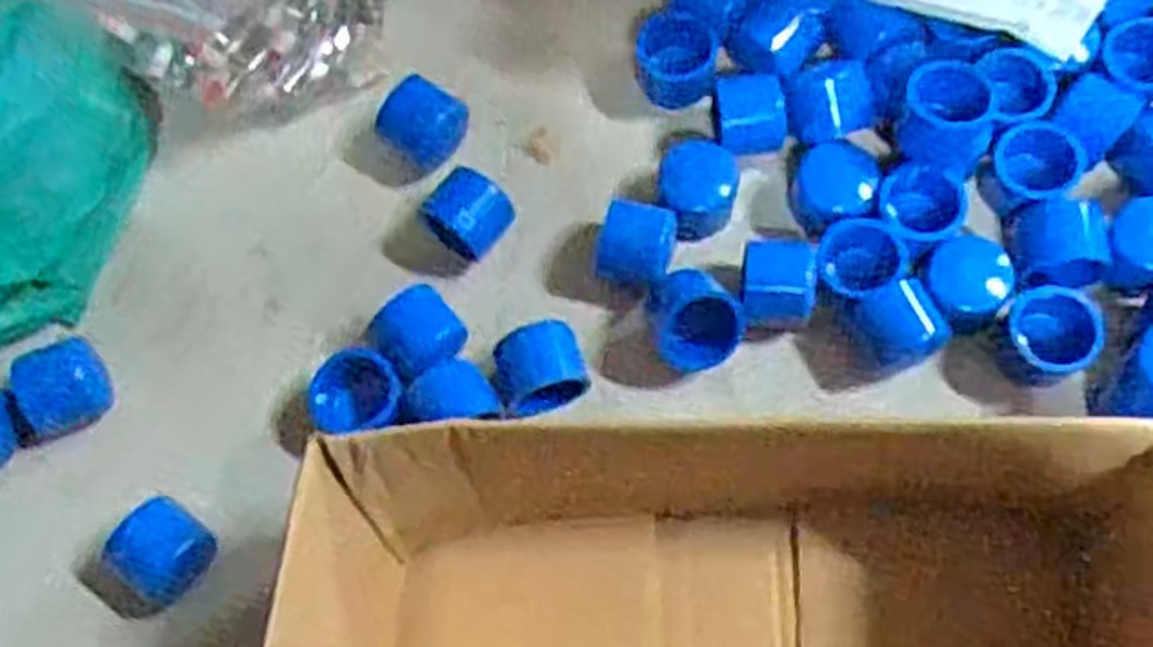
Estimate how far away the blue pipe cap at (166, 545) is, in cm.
49.2
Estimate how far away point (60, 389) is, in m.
0.509
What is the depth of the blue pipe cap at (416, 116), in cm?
53.9
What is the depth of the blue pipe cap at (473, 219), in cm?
52.8
